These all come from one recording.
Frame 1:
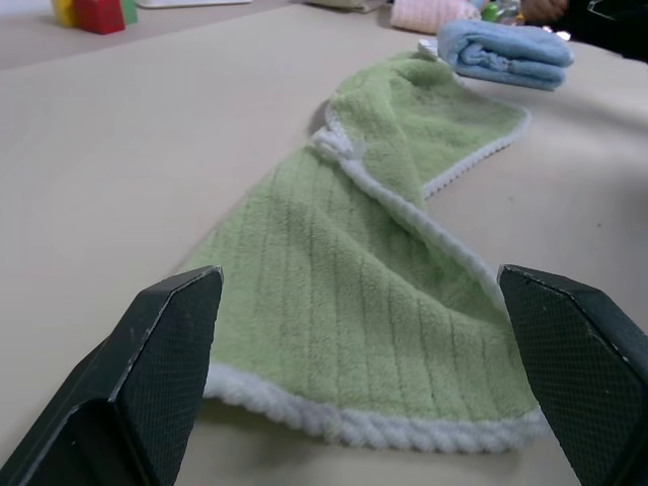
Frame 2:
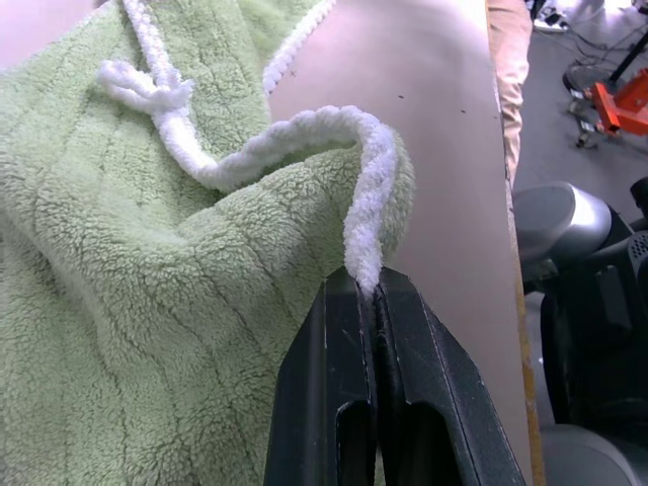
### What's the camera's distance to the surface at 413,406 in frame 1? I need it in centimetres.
From the lens, the surface at 413,406 in frame 1 is about 14.3 cm away.

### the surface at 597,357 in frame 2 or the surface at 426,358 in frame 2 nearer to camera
Measured from the camera, the closer of the surface at 597,357 in frame 2 and the surface at 426,358 in frame 2 is the surface at 426,358 in frame 2.

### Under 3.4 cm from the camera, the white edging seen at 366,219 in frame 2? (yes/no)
No.

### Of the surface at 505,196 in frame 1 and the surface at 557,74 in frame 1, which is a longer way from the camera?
Between the surface at 557,74 in frame 1 and the surface at 505,196 in frame 1, the one that lies farther from the camera is the surface at 557,74 in frame 1.

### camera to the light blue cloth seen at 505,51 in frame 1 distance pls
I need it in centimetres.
Seen from the camera, the light blue cloth seen at 505,51 in frame 1 lies at a depth of 48.8 cm.

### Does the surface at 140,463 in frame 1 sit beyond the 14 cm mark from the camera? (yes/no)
No.

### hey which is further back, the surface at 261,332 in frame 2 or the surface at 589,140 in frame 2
Given the surface at 261,332 in frame 2 and the surface at 589,140 in frame 2, the farther one from the lens is the surface at 589,140 in frame 2.

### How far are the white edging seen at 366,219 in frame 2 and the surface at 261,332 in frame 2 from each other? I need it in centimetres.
Taking depth into account, the white edging seen at 366,219 in frame 2 and the surface at 261,332 in frame 2 are 3.7 cm apart.

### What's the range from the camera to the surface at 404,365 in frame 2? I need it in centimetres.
The camera is separated from the surface at 404,365 in frame 2 by 6.3 cm.

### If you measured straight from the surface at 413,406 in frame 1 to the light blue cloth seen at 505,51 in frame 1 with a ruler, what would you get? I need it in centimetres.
Measured point to point, the surface at 413,406 in frame 1 and the light blue cloth seen at 505,51 in frame 1 are 49.7 cm apart.

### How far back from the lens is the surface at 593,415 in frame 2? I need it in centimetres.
The estimated depth of the surface at 593,415 in frame 2 from the camera is 26.1 cm.

